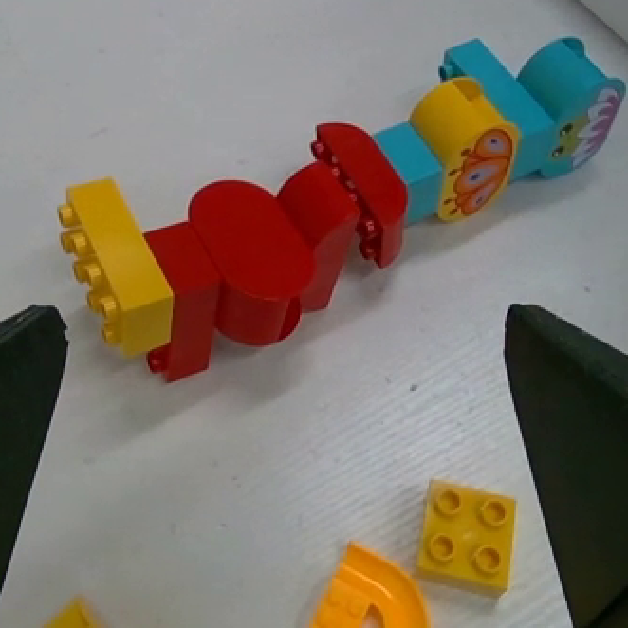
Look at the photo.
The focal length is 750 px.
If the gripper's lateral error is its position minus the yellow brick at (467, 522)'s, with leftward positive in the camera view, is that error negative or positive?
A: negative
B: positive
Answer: B
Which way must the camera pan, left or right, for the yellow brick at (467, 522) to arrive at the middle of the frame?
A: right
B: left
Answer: A
